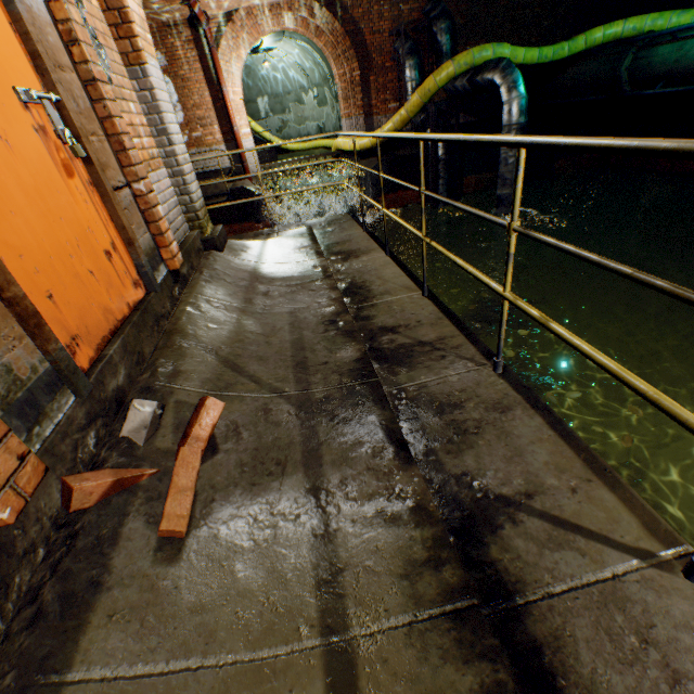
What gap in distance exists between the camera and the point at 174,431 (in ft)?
5.57

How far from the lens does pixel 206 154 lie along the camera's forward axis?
37.9 ft

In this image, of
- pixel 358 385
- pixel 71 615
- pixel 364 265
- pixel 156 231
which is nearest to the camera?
pixel 71 615

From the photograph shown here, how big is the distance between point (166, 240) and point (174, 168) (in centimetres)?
142

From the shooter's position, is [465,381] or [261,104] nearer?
[465,381]

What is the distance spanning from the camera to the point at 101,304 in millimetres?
1853

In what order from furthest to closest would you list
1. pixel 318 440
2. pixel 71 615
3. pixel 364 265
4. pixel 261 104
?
1. pixel 261 104
2. pixel 364 265
3. pixel 318 440
4. pixel 71 615

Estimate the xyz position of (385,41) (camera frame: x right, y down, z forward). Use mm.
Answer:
(1208, -9580, 10891)

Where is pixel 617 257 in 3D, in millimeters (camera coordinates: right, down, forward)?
(9515, -3146, 12203)

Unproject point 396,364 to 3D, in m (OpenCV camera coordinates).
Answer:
(0.35, 0.13, 2.47)

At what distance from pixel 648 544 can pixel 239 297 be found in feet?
10.2

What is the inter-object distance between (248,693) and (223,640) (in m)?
0.16

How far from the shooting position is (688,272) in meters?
10.1

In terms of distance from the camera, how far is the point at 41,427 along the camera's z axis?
4.17 feet

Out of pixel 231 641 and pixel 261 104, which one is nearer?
pixel 231 641

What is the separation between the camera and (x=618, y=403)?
337 inches

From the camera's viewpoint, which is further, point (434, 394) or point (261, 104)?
point (261, 104)

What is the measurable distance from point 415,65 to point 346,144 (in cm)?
291

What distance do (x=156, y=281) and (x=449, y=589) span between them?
8.23 feet

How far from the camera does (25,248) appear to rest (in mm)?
1423

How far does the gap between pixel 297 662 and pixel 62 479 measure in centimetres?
104

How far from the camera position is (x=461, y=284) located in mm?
13148

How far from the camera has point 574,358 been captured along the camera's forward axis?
10227 millimetres
